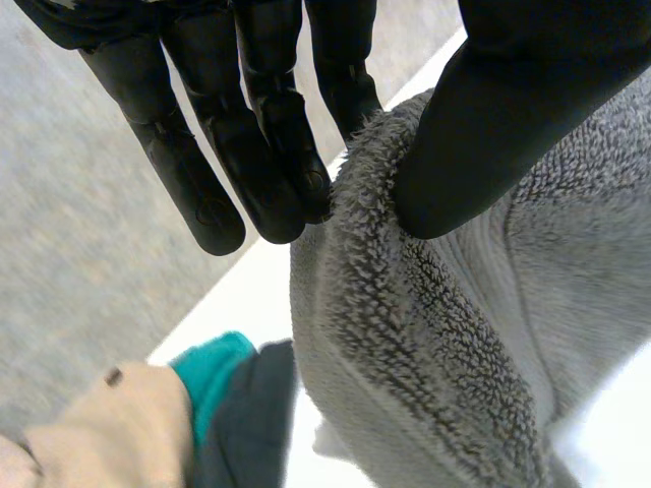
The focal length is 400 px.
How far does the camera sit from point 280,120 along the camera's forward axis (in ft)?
0.431

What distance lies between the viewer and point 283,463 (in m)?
0.287

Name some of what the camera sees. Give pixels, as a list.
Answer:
- dark grey cloth (255,428)
- teal cloth (215,371)

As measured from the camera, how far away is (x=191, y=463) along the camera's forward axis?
0.280m
